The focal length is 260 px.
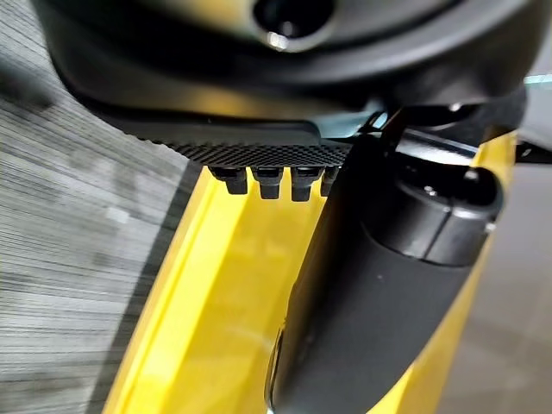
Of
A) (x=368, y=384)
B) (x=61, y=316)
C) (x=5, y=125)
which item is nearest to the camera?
(x=368, y=384)

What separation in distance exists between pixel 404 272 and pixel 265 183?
0.096 metres

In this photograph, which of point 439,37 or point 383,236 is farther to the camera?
point 383,236

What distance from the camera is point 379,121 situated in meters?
0.064

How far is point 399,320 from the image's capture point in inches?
3.17

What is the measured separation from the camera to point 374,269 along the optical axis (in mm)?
73

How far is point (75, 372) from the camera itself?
25.03 inches

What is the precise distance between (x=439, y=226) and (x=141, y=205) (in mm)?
717

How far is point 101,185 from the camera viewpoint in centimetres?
58.5

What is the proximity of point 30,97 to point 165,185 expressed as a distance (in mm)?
292

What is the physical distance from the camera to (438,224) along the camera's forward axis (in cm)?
6.1

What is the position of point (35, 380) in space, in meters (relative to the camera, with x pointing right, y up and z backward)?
(-0.571, -0.368, -0.579)

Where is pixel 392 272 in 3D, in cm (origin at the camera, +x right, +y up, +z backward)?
(2.9, -1.5, -7.2)

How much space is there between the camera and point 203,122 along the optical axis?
0.209 ft

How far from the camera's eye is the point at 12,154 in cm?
47.6

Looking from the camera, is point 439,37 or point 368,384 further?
point 368,384

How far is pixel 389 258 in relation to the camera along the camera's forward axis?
7.0 centimetres

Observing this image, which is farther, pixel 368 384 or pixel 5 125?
pixel 5 125

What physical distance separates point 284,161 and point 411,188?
0.174 ft

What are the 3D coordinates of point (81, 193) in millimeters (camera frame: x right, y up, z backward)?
(-446, 53, -564)

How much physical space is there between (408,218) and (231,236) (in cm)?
57.1

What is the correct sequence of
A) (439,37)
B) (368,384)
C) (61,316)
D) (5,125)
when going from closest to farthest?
(439,37), (368,384), (5,125), (61,316)

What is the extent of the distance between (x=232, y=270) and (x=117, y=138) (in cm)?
39.5
